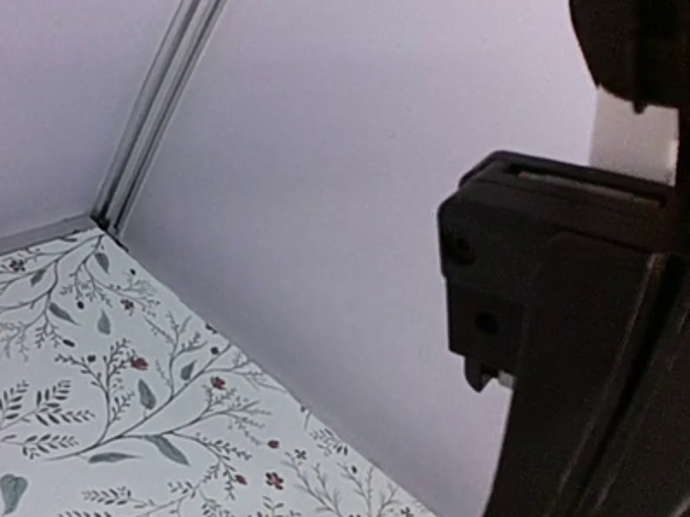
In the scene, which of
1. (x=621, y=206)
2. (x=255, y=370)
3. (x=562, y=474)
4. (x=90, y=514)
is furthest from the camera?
(x=255, y=370)

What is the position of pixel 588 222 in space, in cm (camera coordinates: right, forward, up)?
(4.2, 9.6, 0.6)

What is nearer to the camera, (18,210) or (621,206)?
(621,206)

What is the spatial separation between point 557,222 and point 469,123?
1.367 feet

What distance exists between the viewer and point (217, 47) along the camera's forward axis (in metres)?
0.558

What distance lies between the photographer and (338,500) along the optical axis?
47.0cm

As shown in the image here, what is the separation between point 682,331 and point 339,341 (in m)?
0.515

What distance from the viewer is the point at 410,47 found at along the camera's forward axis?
1.623ft

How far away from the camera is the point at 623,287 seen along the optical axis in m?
0.083

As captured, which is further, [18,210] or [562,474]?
[18,210]

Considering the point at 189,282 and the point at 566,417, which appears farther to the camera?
the point at 189,282

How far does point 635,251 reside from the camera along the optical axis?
3.39 inches

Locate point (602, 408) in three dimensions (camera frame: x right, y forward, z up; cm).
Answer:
(3.6, 7.4, -2.0)

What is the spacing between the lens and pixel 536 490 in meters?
0.071

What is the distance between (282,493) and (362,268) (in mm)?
221

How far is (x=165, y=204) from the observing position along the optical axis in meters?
0.622

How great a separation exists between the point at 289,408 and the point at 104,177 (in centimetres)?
32.4

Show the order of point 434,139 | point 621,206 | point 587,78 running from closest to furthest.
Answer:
point 621,206
point 587,78
point 434,139

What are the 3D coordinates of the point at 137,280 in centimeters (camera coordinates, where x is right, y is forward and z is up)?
(-20.3, 55.2, -2.2)

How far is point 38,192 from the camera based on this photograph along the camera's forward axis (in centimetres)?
52.4

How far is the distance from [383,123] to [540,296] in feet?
1.477

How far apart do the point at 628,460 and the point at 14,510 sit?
358 millimetres

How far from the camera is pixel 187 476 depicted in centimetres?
40.5
